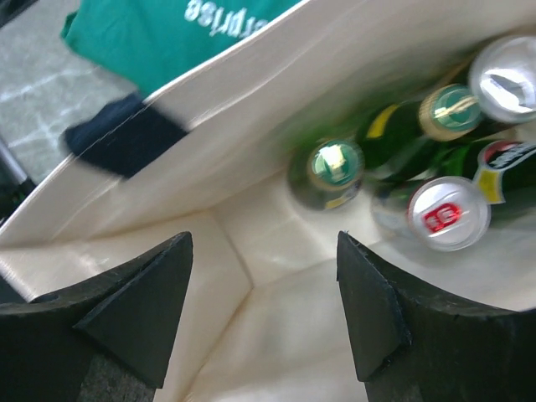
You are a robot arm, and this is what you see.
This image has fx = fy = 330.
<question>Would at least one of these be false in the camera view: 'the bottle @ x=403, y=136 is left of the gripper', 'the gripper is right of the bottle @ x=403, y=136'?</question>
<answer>Yes</answer>
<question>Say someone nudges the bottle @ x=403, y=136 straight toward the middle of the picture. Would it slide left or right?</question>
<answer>Left</answer>
